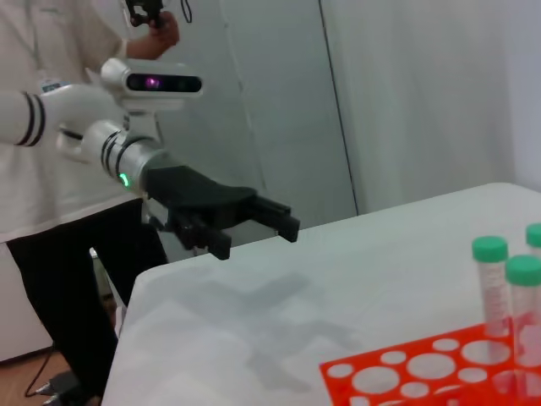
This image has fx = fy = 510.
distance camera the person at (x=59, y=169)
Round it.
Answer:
Roughly 127 centimetres from the viewpoint.
